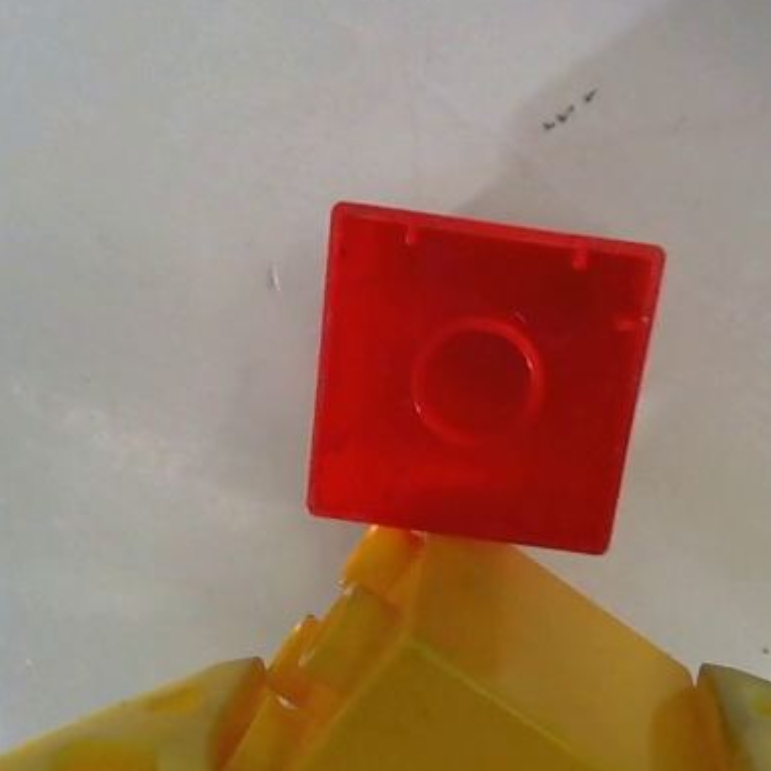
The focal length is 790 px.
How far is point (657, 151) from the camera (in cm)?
9.3
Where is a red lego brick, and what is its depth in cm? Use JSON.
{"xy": [481, 359], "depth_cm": 7.8}
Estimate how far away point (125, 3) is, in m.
0.09
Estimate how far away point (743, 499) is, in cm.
10.4
